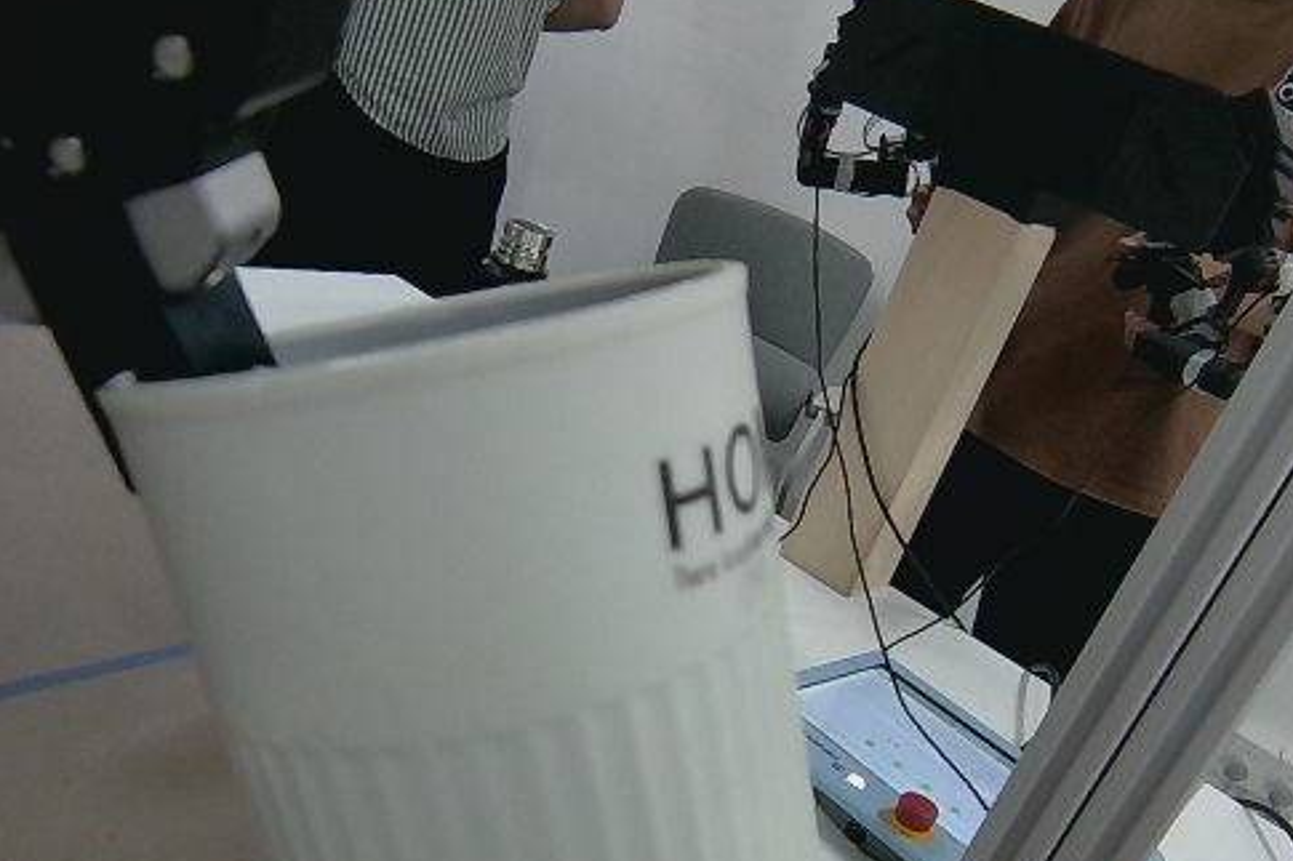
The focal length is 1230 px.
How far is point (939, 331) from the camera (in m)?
1.158
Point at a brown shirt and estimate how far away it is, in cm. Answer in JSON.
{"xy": [1083, 414], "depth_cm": 144.6}
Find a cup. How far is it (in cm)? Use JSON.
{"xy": [467, 542], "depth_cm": 14.3}
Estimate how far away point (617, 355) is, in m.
0.143
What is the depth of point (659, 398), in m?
0.149
